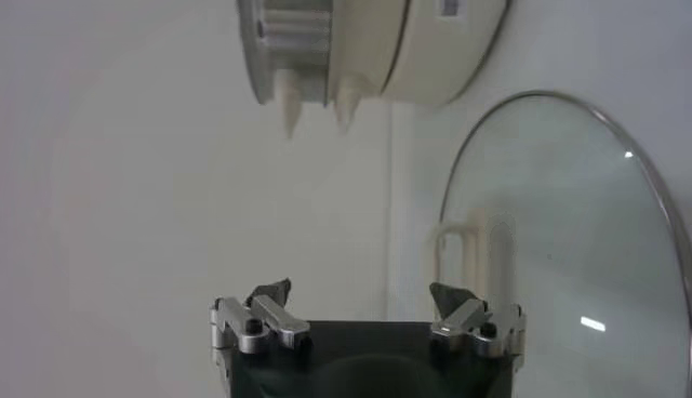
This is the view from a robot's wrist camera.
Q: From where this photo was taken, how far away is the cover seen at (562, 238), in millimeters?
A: 238mm
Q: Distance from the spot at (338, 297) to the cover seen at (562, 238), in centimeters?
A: 51.3cm
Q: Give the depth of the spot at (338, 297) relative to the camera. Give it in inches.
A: 27.4in
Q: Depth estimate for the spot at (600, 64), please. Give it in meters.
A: 0.209m
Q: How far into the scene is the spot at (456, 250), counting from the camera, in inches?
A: 15.5in
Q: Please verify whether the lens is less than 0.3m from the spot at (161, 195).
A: Nope
